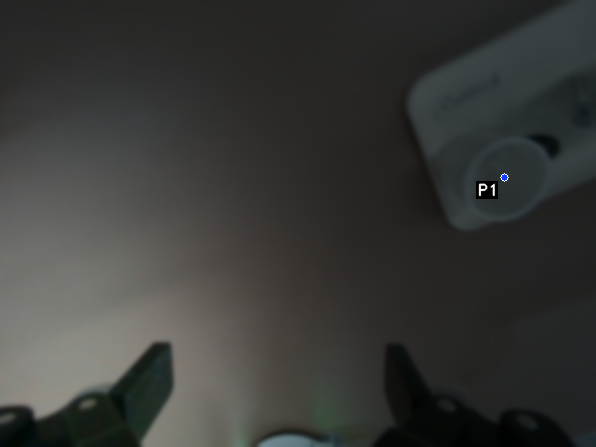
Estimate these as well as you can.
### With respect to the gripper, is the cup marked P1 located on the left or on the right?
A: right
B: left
A

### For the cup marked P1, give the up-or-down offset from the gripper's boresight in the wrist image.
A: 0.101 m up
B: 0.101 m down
A

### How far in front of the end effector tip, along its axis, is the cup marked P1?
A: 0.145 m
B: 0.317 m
B

